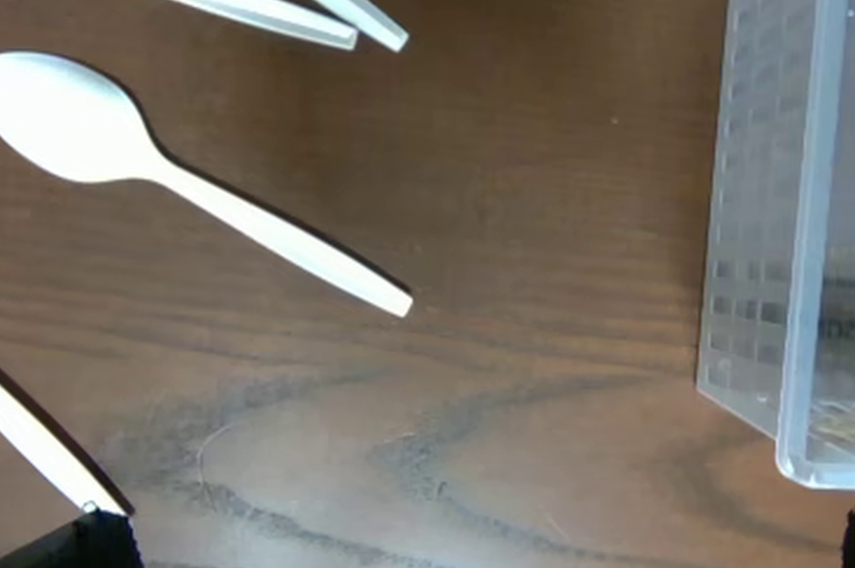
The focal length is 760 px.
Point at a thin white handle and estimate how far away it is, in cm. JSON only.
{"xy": [248, 217], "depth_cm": 27.1}
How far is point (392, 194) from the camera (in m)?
0.279
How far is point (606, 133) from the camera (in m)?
0.290
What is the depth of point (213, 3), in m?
0.265
